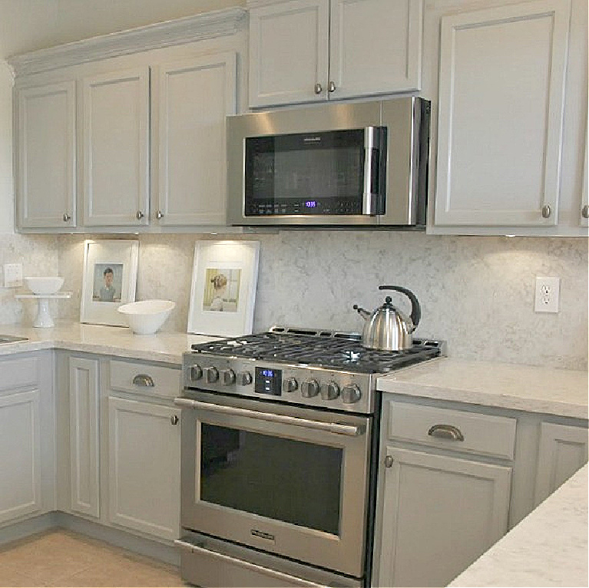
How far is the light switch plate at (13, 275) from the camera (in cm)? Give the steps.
Opposite edges: (13, 263), (13, 287)
Physical span ≈ 13.5 cm
Apparent span = 287 − 263 = 24 px
Focal length ≈ 740 px
Distance from the camera = focal length × physical span / apparent span = 740 × 13.5 / 24 = 416.2 cm
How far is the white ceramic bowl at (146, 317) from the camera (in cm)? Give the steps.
Opposite edges: (118, 313), (175, 304)
Physical span ≈ 28.1 cm
Apparent span = √((175 − 118)² + (313 − 304)²) = 58 px
Distance from the camera = focal length × physical span / apparent span = 740 × 28.1 / 58 = 358.5 cm
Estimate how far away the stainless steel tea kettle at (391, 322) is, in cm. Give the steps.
Opposite edges: (352, 308), (421, 308)
Physical span ≈ 26.4 cm
Apparent span = 421 − 352 = 69 px
Distance from the camera = focal length × physical span / apparent span = 740 × 26.4 / 69 = 283.1 cm
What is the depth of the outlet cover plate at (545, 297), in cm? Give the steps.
Opposite edges: (547, 276), (547, 313)
Physical span ≈ 13.8 cm
Apparent span = 313 − 276 = 37 px
Distance from the camera = focal length × physical span / apparent span = 740 × 13.8 / 37 = 276.0 cm
